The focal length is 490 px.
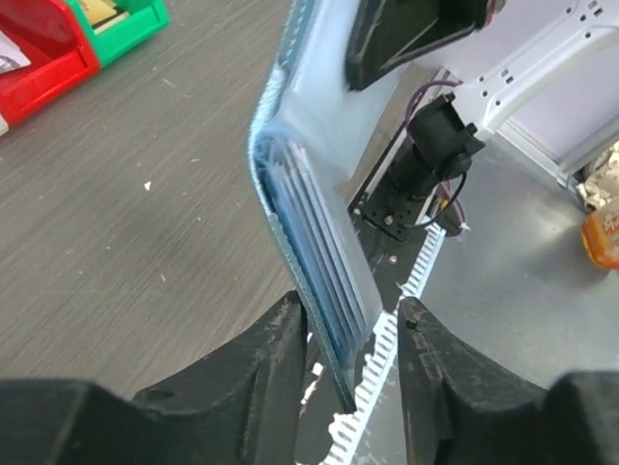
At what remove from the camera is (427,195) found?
0.669m

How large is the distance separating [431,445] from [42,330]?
1.414 ft

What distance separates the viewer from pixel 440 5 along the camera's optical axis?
0.199 m

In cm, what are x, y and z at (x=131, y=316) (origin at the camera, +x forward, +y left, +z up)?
(46.2, 16.2, -7.7)

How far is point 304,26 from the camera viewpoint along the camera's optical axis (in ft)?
0.428

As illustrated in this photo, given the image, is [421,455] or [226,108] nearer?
[421,455]

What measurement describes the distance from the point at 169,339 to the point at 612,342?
636 millimetres

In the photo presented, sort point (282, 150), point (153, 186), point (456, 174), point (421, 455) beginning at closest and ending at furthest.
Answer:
point (421, 455) → point (282, 150) → point (153, 186) → point (456, 174)

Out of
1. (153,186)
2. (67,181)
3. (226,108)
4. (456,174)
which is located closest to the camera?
(67,181)

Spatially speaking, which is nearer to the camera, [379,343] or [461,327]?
[379,343]

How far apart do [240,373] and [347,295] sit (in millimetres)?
54

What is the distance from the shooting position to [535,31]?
2.445 feet

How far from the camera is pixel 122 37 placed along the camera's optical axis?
56.9cm

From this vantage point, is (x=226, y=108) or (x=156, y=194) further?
(x=226, y=108)

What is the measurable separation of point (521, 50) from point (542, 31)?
0.027 m

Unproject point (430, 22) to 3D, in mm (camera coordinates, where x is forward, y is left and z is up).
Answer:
(198, -50, 87)

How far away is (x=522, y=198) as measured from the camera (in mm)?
778

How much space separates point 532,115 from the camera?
833 millimetres

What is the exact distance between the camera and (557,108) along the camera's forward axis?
80.3 centimetres

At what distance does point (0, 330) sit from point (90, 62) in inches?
11.32

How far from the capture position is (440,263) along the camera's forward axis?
2.095ft

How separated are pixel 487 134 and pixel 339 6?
449mm

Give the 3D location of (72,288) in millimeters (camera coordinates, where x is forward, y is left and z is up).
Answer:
(456, 210, -50)
